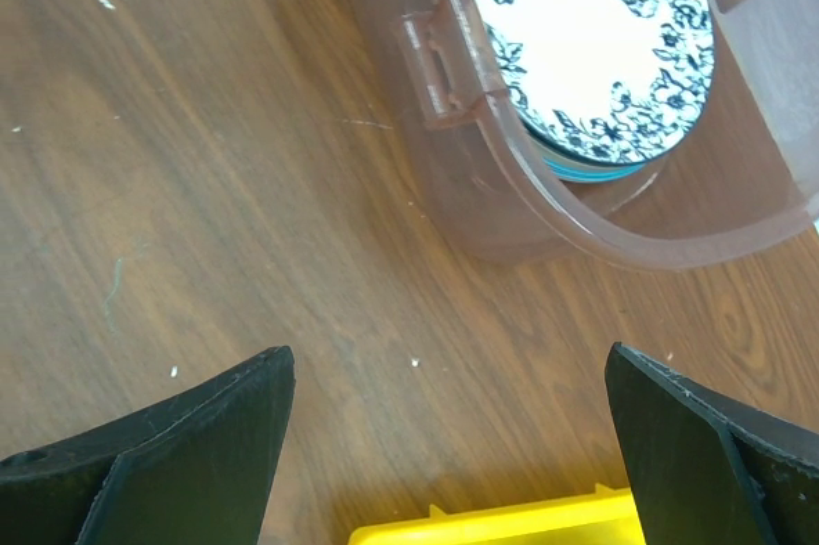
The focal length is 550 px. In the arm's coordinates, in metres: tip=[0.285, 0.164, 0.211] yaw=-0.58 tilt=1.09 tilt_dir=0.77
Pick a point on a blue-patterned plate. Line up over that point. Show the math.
Blue-patterned plate: at (601, 35)
Spot straight below the gripper: (323, 373)
Gap right in the picture ≈ 0.178 m
Gap up in the picture ≈ 0.242 m
Picture right, in the arm's axes = (cos(yaw), sin(yaw)) = (cos(-0.58), sin(-0.58)) = (0.836, -0.548)
Picture up, in the arm's axes = (-sin(yaw), cos(yaw)) = (0.548, 0.836)
Move = gap right * picture right + gap up * picture up = 0.178 * (0.836, -0.548) + 0.242 * (0.548, 0.836) = (0.281, 0.105) m
Target = tip + move = (0.285, 0.164) + (0.281, 0.105) = (0.566, 0.269) m
Distance to move = sqrt(0.281^2 + 0.105^2) = 0.300 m
Lined up before the move (within 0.02 m)? 0.300 >= 0.02, so no
